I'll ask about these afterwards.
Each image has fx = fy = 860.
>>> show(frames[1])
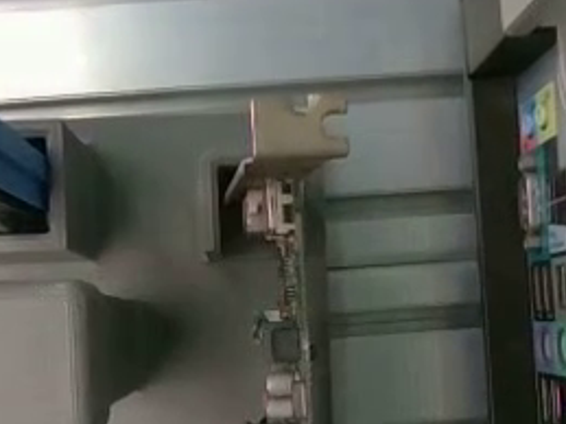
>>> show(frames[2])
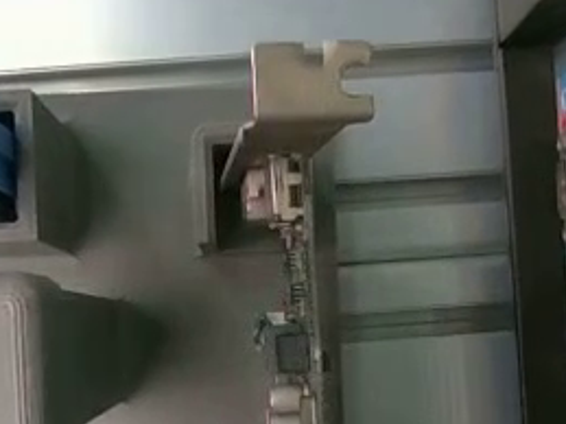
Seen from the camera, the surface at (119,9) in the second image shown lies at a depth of 27.0 centimetres.
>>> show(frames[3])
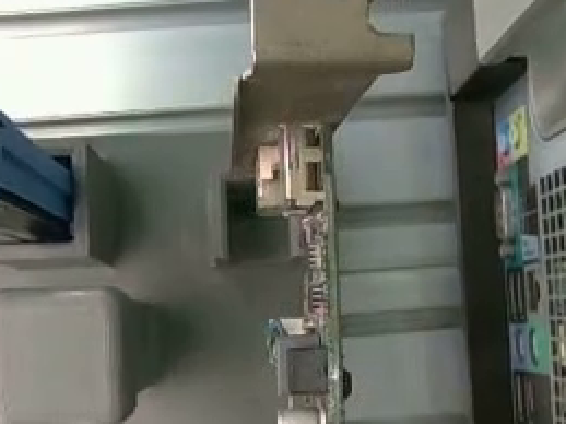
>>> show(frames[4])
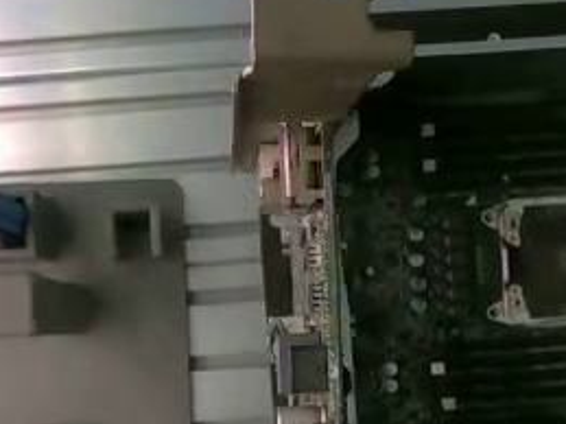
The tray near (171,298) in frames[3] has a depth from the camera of 31.4 centimetres.
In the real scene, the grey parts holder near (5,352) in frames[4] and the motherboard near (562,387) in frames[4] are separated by 33.3 centimetres, point to point.
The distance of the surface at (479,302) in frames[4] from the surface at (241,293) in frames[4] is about 14.2 centimetres.
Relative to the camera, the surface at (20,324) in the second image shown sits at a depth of 11.2 centimetres.
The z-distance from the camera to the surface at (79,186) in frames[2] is 25.3 centimetres.
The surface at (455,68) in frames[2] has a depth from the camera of 26.9 centimetres.
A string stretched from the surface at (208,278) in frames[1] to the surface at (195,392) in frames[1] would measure 3.8 centimetres.
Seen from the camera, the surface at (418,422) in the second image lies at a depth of 25.7 centimetres.
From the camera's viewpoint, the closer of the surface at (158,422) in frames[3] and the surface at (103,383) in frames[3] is the surface at (103,383) in frames[3].
